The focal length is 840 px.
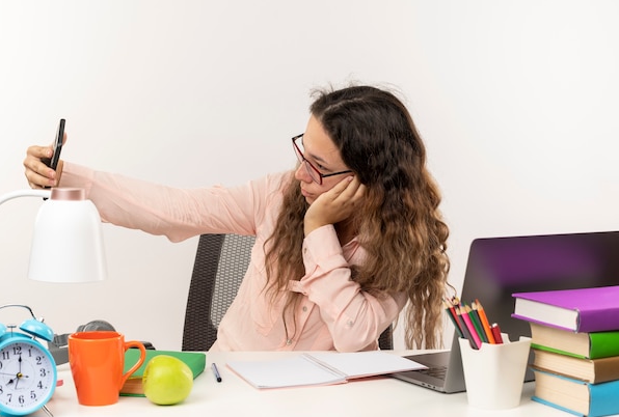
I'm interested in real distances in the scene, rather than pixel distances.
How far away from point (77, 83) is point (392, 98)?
128 cm

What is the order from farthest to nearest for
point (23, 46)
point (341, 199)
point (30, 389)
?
point (23, 46), point (341, 199), point (30, 389)

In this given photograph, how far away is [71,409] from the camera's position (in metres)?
1.29

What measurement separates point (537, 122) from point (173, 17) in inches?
57.1

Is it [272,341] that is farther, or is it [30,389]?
[272,341]

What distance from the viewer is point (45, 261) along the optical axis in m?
1.19

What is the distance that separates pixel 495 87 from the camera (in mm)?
3255

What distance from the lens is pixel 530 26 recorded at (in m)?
3.26

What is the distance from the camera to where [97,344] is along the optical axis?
1.28 metres

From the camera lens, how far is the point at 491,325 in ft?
4.65

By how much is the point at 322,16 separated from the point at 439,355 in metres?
1.69

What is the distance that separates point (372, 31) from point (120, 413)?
217 cm

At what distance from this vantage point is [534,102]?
328cm

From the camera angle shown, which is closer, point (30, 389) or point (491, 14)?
point (30, 389)

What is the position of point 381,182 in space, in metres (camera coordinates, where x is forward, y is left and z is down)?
(2.09, -0.18, -0.07)

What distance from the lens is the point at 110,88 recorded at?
291cm

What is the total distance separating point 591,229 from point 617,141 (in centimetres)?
37

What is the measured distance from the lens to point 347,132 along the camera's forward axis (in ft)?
6.71

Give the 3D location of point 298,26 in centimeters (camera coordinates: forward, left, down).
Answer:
(305, 4, -67)

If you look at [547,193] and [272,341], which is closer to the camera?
[272,341]

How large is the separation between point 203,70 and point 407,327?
1295 millimetres

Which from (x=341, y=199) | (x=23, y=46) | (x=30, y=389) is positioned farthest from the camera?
(x=23, y=46)

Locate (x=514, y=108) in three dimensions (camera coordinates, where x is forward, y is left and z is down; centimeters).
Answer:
(327, -80, -39)
